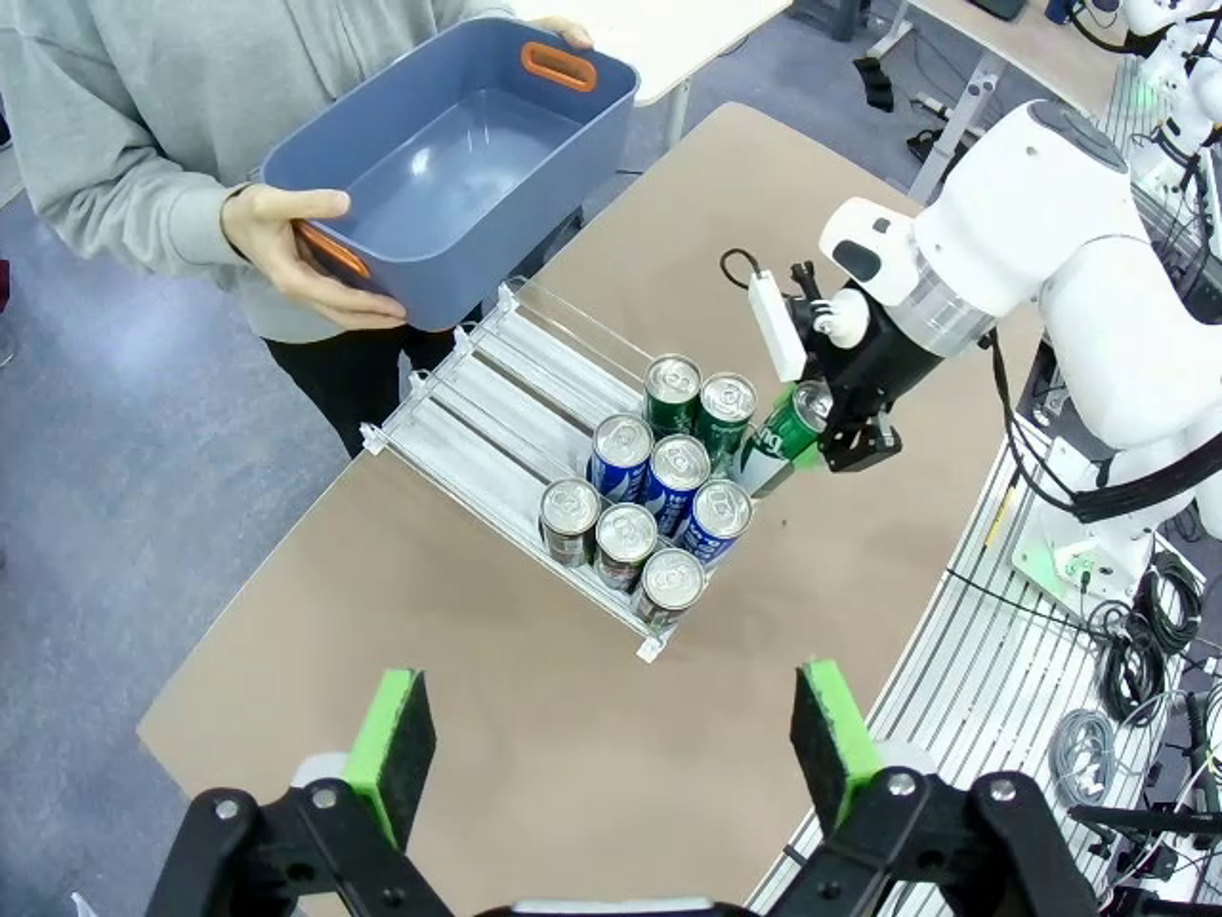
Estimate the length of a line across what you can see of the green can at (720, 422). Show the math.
Physical size ≈ 4.2 cm
Endpoints: (698, 418), (745, 427)
Apparent size = √((745 - 698)² + (427 - 418)²) = 48 px
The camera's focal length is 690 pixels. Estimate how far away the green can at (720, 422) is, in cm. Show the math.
Depth = focal length × physical size / apparent size = 690 × 4.2 / 48 = 60.4 cm
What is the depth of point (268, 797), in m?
0.564
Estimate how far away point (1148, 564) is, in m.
0.853
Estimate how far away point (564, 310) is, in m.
0.793
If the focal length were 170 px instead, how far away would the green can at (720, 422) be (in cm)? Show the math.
Depth = focal length × physical size / apparent size = 170 × 4.2 / 48 = 14.9 cm
